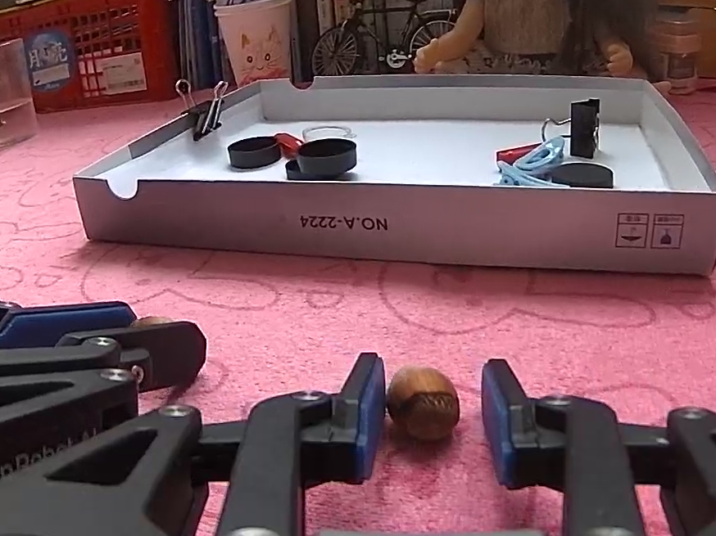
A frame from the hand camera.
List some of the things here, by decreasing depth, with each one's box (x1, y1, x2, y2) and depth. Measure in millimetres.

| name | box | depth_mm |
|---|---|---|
| black binder clip | [176, 79, 229, 142] | 384 |
| black round cap | [228, 136, 281, 169] | 361 |
| black binder clip | [542, 98, 600, 160] | 355 |
| light blue cable | [498, 136, 565, 188] | 323 |
| black round cap | [548, 161, 614, 188] | 318 |
| brown wooden ball | [387, 367, 460, 442] | 146 |

